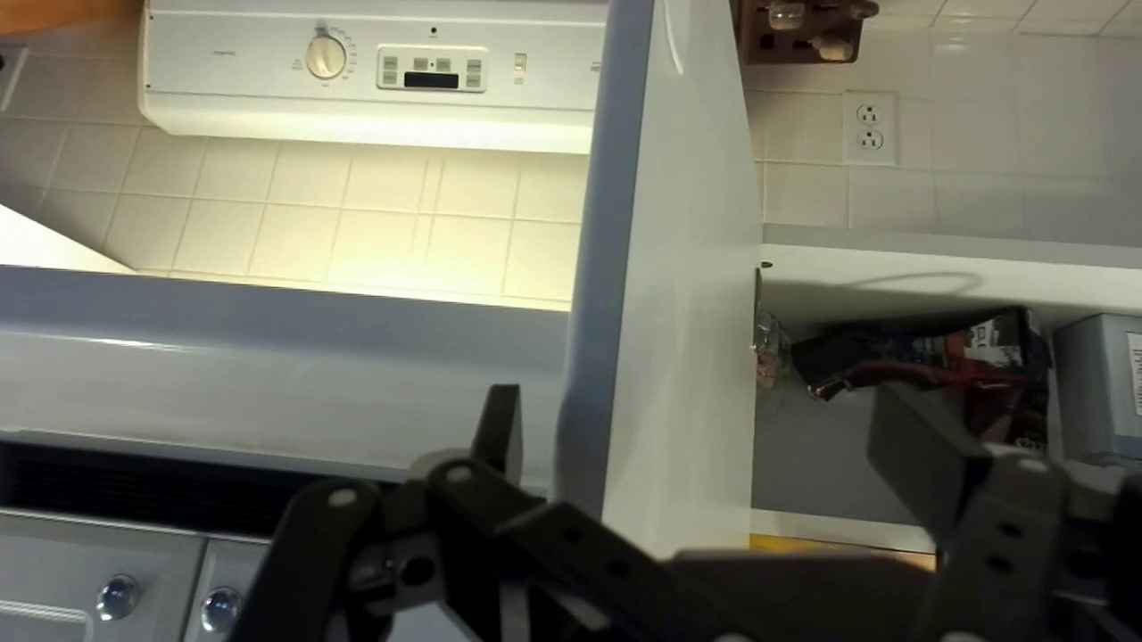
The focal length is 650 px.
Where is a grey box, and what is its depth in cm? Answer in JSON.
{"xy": [1102, 392], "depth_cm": 61.3}
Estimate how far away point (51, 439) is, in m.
0.494
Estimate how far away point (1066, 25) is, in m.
0.896
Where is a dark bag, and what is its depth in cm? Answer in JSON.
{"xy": [936, 366], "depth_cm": 65.6}
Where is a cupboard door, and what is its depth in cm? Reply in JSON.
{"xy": [677, 284], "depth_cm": 22.0}
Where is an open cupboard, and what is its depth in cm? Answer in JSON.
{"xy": [1025, 277], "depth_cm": 55.6}
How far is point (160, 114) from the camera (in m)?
0.856
